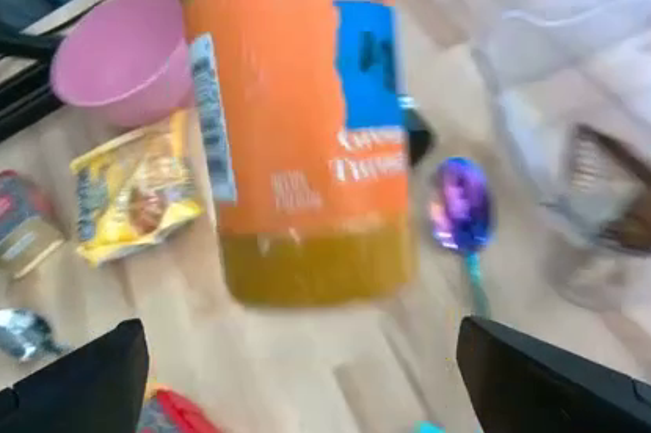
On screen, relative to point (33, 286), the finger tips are lower.
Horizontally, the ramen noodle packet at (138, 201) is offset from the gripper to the left.
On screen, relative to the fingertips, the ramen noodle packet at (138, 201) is higher.
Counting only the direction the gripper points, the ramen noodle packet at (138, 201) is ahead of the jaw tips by 12.4 in.
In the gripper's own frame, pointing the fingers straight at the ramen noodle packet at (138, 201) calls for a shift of 4.6 in left and 1.9 in down.
